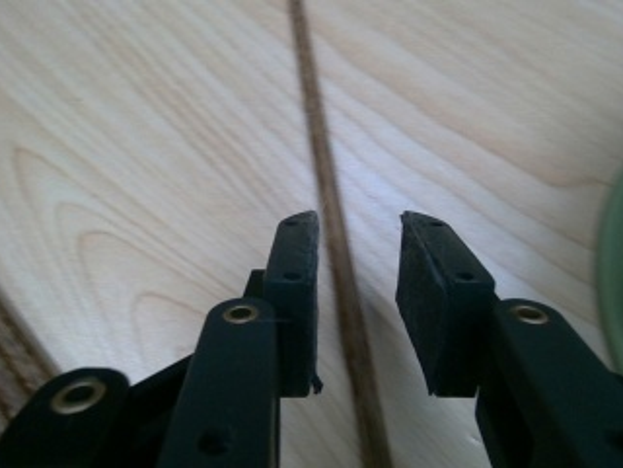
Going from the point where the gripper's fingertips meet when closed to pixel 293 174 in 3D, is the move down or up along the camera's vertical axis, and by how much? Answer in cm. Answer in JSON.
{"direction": "up", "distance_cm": 2.6}

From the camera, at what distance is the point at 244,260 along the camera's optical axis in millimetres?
131

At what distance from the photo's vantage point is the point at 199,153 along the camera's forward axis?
148 mm

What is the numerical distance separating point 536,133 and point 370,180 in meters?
0.06

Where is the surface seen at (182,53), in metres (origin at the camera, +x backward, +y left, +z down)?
(-0.168, 0.051, -0.071)

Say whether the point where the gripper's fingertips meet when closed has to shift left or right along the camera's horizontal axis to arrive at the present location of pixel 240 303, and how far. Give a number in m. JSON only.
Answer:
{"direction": "left", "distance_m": 0.024}

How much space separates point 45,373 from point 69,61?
12.1 centimetres

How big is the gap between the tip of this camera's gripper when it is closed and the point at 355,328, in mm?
22

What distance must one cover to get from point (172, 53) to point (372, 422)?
0.498ft

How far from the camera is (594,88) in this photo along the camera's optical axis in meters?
0.15

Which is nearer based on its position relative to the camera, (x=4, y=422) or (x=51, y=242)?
(x=4, y=422)

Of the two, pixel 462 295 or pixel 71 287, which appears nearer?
pixel 462 295

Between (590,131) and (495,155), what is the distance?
1.41 inches

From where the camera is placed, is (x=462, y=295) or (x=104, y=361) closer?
(x=462, y=295)

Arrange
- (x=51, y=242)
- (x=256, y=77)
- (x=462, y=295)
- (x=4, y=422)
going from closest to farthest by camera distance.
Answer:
(x=462, y=295), (x=4, y=422), (x=51, y=242), (x=256, y=77)

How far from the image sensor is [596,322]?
11.7 cm

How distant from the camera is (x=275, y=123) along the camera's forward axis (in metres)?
0.15

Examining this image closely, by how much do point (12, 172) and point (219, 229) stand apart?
0.257 feet

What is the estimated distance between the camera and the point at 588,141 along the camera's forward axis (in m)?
0.14

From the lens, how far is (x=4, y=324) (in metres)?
0.12

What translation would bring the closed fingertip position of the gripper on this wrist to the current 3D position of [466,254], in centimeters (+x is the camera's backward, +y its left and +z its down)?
(3.3, -1.7, -0.3)

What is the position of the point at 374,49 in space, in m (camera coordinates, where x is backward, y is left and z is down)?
(-0.164, -0.025, -0.072)

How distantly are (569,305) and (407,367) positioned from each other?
0.05m

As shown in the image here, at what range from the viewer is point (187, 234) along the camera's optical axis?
0.14 m

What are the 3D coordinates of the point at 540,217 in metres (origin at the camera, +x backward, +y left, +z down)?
(-0.131, -0.072, -0.005)

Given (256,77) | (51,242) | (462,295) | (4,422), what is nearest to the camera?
(462,295)

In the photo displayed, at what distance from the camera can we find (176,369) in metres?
0.07
